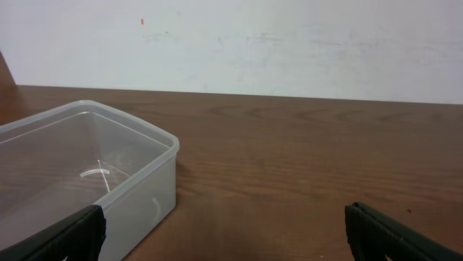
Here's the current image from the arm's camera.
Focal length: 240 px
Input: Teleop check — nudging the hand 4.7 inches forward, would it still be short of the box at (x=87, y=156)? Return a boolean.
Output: true
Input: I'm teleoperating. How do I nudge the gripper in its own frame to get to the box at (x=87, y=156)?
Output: left by 8.7 inches, then down by 4.6 inches, then forward by 9.0 inches
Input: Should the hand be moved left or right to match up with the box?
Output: left
